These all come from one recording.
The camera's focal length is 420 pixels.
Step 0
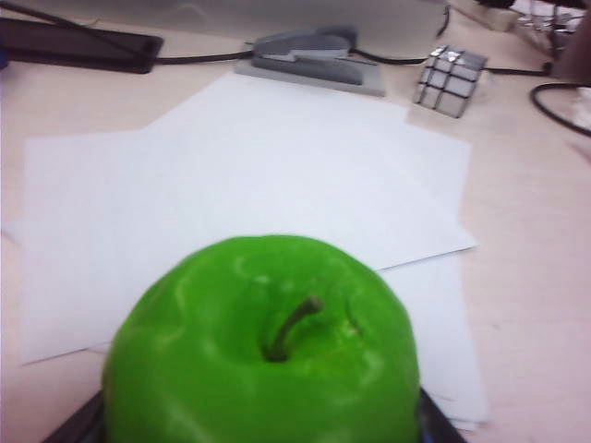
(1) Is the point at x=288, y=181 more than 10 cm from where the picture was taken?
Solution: Yes
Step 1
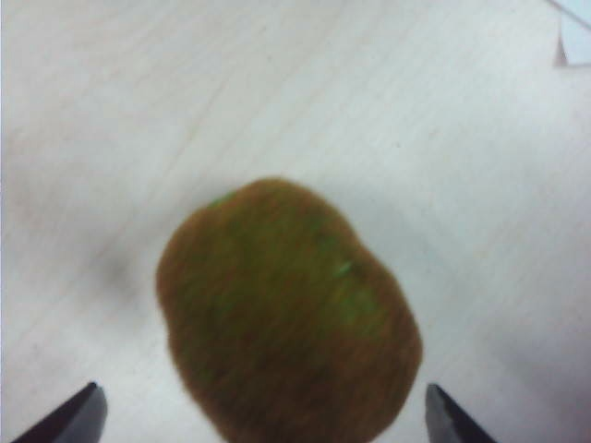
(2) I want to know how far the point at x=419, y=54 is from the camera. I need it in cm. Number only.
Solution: 12.5
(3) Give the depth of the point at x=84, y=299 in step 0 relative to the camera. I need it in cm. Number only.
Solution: 23.4
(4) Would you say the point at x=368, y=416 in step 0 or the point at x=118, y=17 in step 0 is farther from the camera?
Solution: point at x=118, y=17 in step 0
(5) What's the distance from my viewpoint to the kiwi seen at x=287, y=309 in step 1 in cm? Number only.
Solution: 10.3
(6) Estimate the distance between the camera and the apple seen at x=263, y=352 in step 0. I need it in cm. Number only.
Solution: 9.6
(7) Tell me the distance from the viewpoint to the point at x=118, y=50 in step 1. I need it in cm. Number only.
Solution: 11.6
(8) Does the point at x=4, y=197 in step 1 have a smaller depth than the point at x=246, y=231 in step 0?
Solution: Yes
